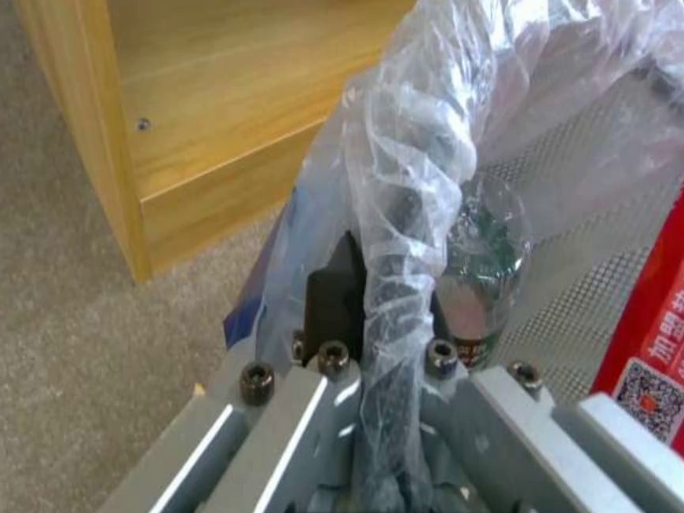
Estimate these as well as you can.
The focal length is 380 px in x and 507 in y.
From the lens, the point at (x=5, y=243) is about 37 cm away.
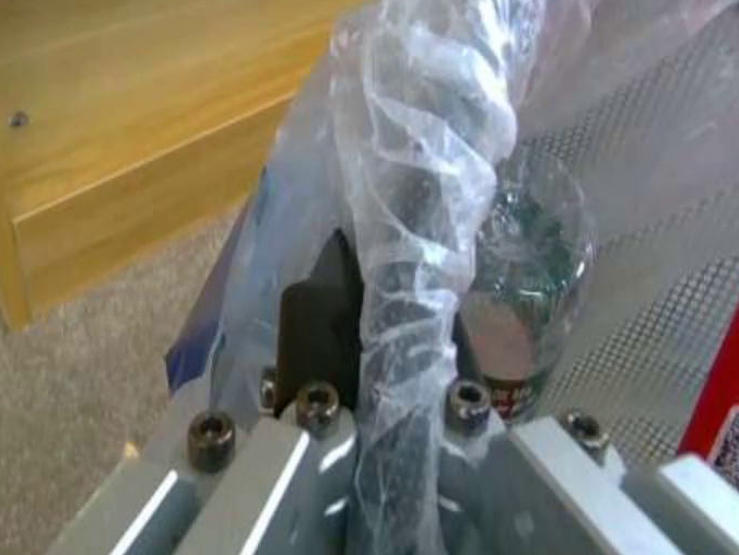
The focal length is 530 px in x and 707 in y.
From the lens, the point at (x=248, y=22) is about 51 cm away.
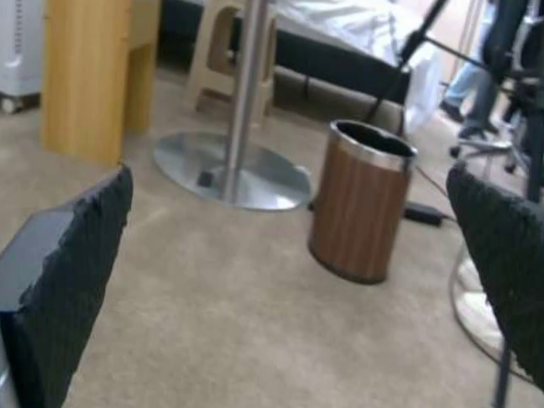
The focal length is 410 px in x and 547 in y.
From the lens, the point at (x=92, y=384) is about 61 cm away.
